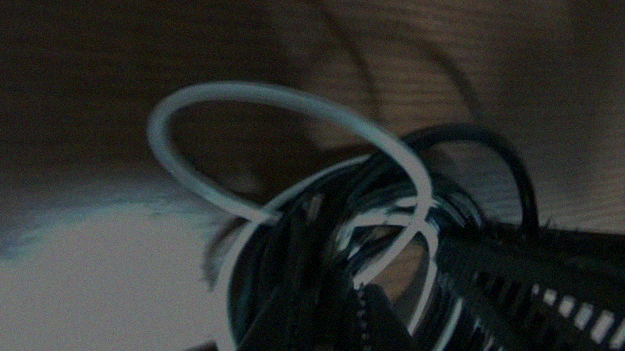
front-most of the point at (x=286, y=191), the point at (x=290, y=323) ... The point at (x=290, y=323).
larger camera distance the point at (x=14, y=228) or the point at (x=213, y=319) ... The point at (x=213, y=319).
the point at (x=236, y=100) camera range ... 109 millimeters.
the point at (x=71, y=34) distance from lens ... 89 millimeters.
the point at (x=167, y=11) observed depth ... 95 millimeters.
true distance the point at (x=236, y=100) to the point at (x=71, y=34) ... 38 millimeters.
